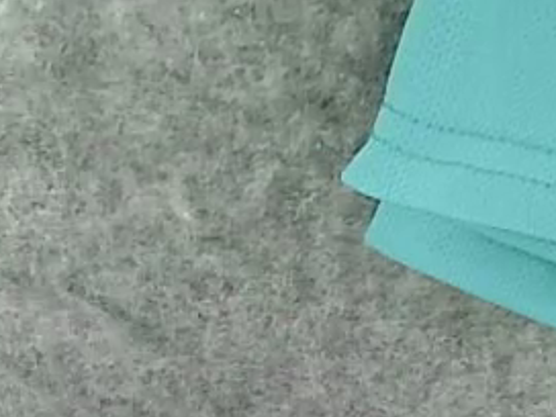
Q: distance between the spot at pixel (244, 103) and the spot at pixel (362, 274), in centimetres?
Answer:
4.9cm
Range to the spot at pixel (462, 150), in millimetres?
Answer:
181mm
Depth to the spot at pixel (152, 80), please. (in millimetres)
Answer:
198mm
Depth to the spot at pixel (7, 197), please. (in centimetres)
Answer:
20.5cm
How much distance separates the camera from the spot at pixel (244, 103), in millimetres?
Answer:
201mm
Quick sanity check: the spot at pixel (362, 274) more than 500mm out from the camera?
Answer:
no
